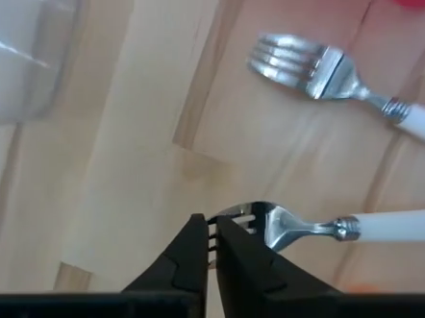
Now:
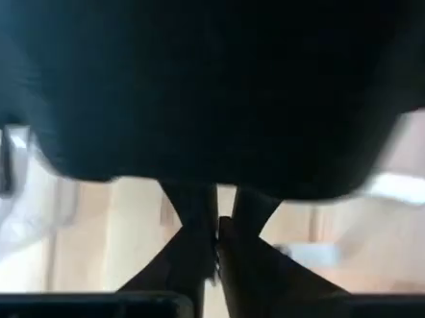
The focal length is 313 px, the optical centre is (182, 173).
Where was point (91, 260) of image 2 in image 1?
[66, 175]
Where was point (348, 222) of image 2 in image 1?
[421, 195]
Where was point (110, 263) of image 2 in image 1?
[91, 184]
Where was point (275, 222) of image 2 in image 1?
[329, 175]
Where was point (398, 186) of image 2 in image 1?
out of view
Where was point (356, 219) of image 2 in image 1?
out of view
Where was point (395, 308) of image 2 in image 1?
on the gripper
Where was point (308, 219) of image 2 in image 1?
[372, 180]
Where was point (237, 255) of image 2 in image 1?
on the gripper
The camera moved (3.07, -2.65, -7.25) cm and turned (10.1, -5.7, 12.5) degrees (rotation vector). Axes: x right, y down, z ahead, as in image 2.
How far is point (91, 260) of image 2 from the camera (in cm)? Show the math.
Match in image 1: (66, 175)
Lens distortion: small
With the camera's turn undone = (66, 175) rotated by (-10.1, 5.7, -12.5) degrees = (107, 251)
Disparity in x = 107 - 91 = 16 px
Pixels from centre = 107 - 182 = -75 px
Depth = (focal length × move right - pixels from centre × move ahead) / disparity = (313 × 3.07 - (-75) × (-7.25)) / 16 = (960.91 - 543.75) / 16 = 417.16 / 16 = 26.1 cm
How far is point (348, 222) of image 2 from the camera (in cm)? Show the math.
Match in image 1: (421, 195)
Lens distortion: small
With the camera's turn undone = (421, 195) rotated by (-10.1, 5.7, -12.5) degrees = (484, 194)
Disparity in x = 484 - 348 = 136 px
Pixels from centre = 484 - 182 = 302 px
Depth = (focal length × move right - pixels from centre × move ahead) / disparity = (313 × 3.07 - 302 × (-7.25)) / 136 = (960.91 - (-2189.5)) / 136 = 3150.41 / 136 = 23.2 cm
